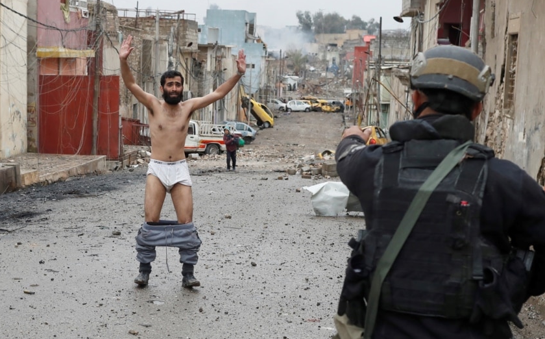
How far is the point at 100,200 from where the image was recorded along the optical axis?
14.0 m

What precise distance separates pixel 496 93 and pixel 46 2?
56.0 ft

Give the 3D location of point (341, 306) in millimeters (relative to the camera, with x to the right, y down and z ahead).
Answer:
(255, 507, 2959)

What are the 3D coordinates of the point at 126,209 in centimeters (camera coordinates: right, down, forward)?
(-232, 63, 1271)

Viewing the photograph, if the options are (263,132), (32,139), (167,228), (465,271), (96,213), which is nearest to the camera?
(465,271)

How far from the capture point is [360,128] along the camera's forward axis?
10.5 feet

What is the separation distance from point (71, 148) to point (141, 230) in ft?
70.8

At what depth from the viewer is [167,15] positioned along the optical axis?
49.8 metres

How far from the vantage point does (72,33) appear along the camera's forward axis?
101 feet

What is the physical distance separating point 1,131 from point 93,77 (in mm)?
5229

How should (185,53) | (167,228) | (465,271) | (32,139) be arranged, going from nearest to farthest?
(465,271) → (167,228) → (32,139) → (185,53)

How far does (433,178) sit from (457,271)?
320 millimetres

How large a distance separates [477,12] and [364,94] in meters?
39.9

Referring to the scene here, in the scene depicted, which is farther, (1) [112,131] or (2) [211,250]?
(1) [112,131]

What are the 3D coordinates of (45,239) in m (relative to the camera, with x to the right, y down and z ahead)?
(-2.68, 0.83, 9.45)

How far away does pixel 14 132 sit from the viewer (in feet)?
81.7

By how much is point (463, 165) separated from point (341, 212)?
9.98 metres

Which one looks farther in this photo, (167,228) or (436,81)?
(167,228)

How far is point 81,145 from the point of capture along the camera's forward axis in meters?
27.8

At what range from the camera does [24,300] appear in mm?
6629

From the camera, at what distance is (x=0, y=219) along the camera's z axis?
36.2 feet

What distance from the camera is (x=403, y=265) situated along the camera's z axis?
2.72 m

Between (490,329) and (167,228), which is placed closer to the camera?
(490,329)
